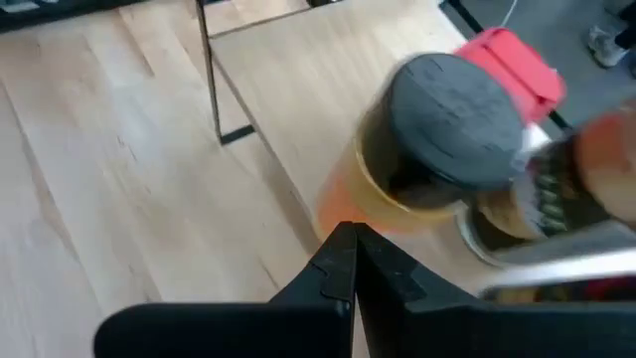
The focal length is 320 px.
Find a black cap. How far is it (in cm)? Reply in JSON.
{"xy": [460, 90], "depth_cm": 9.2}
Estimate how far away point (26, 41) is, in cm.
34.1
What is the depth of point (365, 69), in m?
0.234
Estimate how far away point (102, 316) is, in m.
0.266
